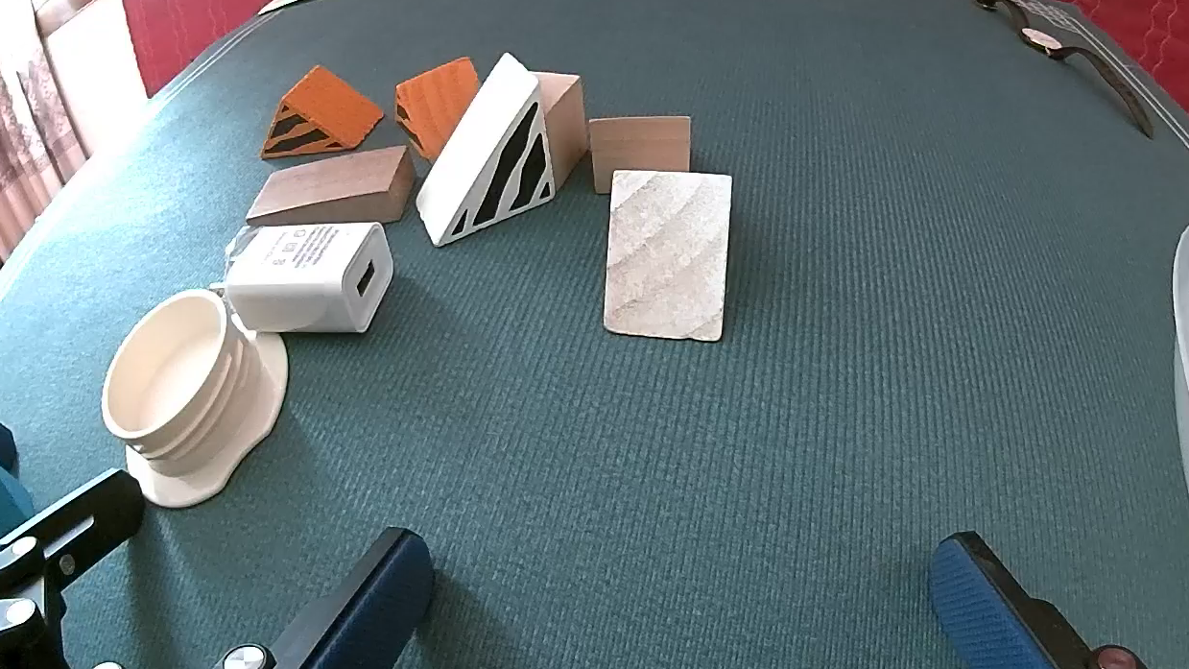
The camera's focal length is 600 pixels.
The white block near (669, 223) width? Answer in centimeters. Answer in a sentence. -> From the image, the width of the white block near (669, 223) is estimated at 2.9 cm.
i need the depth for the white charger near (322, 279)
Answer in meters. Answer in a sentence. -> From where the picture was taken, the white charger near (322, 279) is about 0.131 m away.
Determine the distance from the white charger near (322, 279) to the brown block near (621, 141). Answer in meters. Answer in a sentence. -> The vector from the white charger near (322, 279) to the brown block near (621, 141) has a length of 0.094 m.
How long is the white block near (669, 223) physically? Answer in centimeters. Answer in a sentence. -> The estimate for the length of the white block near (669, 223) is 4.1 cm.
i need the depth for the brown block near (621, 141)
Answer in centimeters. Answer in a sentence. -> Looking through the camera, the brown block near (621, 141) is about 16.8 cm away.
